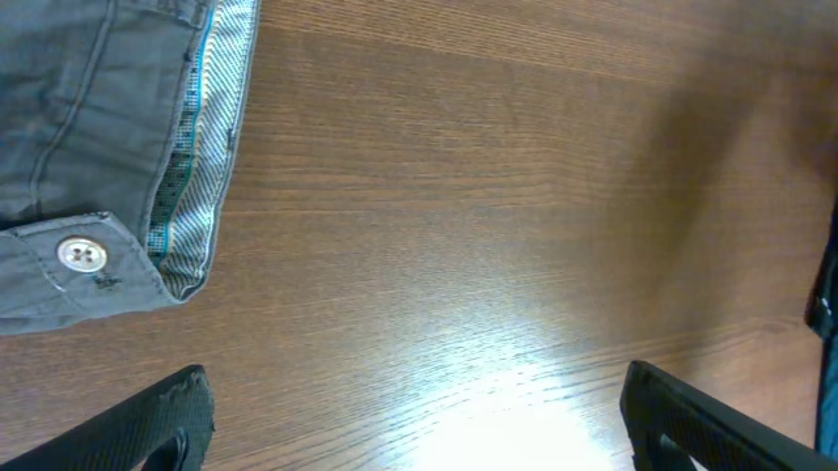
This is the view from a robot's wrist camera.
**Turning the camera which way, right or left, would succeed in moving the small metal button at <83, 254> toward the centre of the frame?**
Left.

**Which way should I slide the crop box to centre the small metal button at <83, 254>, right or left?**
Left.

